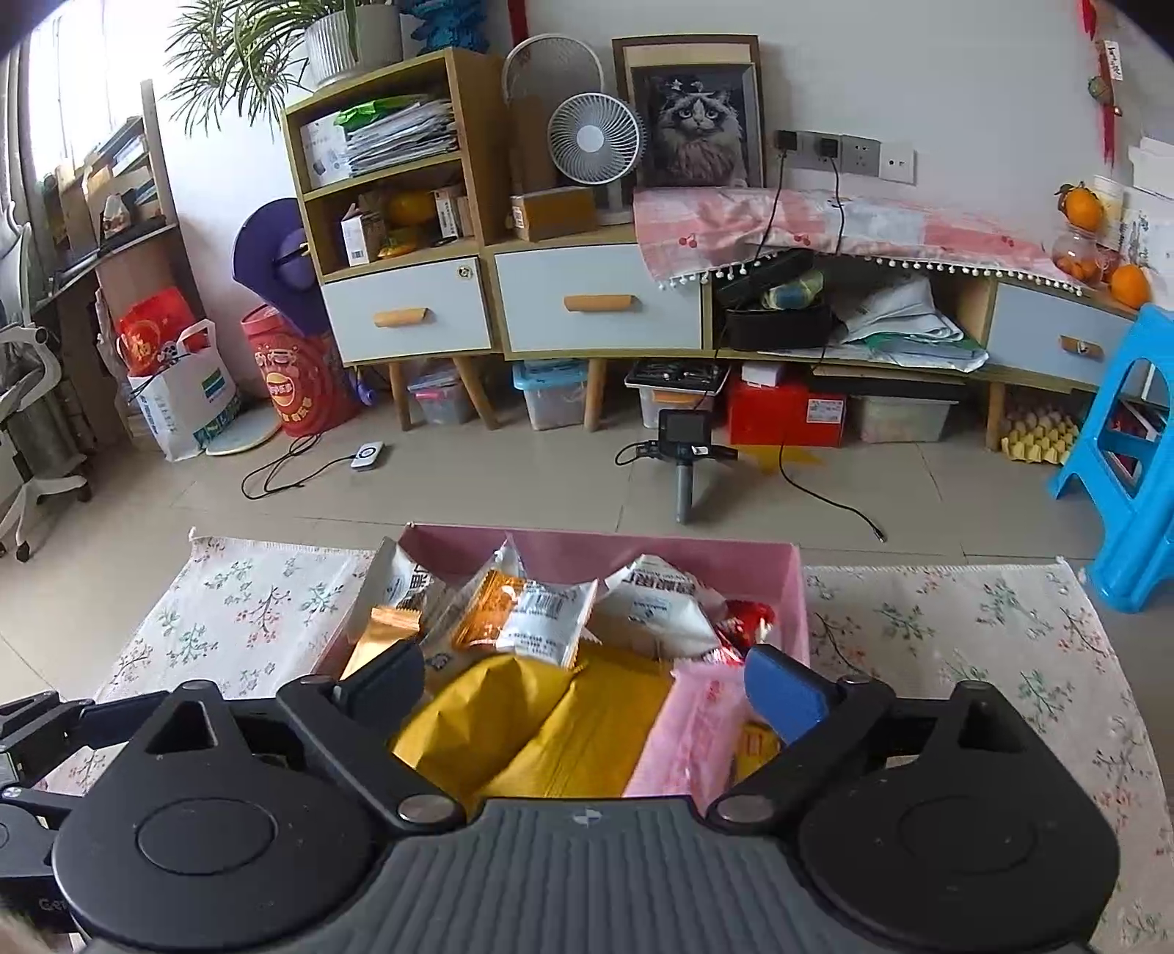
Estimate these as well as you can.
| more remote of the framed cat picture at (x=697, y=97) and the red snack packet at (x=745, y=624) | framed cat picture |
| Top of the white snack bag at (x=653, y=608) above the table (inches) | 2.1 |
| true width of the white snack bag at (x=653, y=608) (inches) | 2.3 |
